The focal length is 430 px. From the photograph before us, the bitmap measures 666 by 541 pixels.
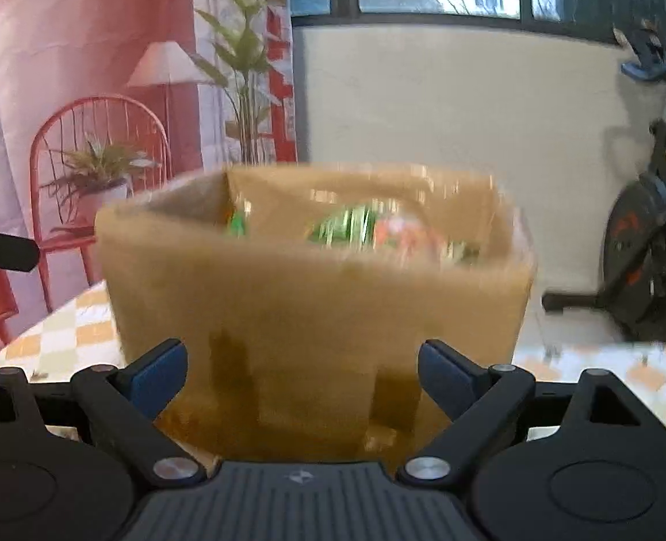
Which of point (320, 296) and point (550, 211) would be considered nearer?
point (320, 296)

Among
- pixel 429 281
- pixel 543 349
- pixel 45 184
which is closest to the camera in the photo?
pixel 429 281

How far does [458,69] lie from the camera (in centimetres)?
139.0

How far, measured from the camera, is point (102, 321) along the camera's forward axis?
543 mm

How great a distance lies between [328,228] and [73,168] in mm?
886

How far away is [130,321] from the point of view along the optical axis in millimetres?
299

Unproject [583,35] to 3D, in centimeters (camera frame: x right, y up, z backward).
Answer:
(98.6, 87.2, -126.4)

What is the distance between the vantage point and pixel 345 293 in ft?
0.740

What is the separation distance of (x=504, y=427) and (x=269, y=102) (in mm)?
1384

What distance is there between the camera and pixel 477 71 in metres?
1.374

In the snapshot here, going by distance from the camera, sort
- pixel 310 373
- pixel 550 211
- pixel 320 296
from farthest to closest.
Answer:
pixel 550 211 > pixel 310 373 > pixel 320 296

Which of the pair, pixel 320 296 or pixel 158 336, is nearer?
pixel 320 296

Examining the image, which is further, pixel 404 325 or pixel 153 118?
pixel 153 118

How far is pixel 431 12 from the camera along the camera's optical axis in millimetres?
1415

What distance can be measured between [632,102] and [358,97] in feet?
3.552

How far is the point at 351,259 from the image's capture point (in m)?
0.218

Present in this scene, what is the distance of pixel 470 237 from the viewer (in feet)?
1.243

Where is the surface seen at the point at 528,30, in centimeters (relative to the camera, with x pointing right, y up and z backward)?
(76.2, 88.6, -132.0)

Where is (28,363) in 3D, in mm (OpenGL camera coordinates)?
(-385, -127, -440)

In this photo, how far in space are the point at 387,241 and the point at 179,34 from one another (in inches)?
40.94

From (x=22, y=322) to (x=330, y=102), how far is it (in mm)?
1293

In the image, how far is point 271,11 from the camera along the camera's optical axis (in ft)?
3.933

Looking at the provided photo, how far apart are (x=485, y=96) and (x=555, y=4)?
1.768 feet
